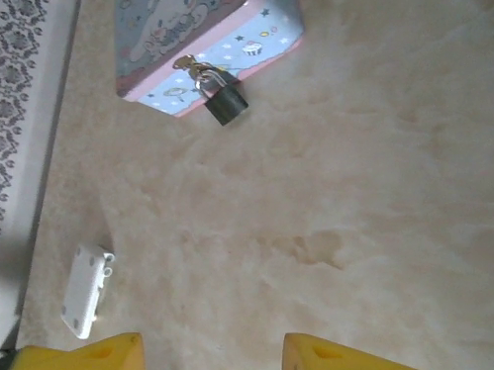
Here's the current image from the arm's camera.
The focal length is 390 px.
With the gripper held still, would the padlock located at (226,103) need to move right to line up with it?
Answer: nope
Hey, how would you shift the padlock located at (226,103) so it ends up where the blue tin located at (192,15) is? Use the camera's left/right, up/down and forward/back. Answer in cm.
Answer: 2.9 cm to the left, 6.3 cm up and 3.5 cm back
